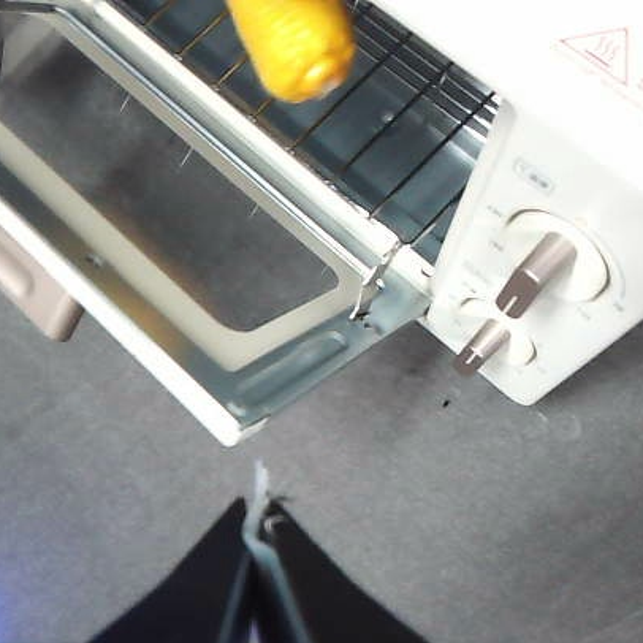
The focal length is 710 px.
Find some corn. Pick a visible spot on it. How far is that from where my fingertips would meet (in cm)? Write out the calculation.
Where the fingertips would meet: pixel (257, 515), depth: about 13.4 cm
Corn: pixel (289, 43), depth: about 25.2 cm
Ahead = object depth - fingertip depth = 25.2 - 13.4 = 11.8 cm
Right of the fingertips: about 1.1 cm
Down from the fingertips: about -14.4 cm
Straight-line distance = sqrt(ahead^2 + right^2 + down^2) = sqrt(11.8^2 + 1.1^2 + (-14.4)^2) = 18.6 cm
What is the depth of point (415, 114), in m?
0.389
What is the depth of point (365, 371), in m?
0.374
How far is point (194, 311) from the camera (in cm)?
24.0
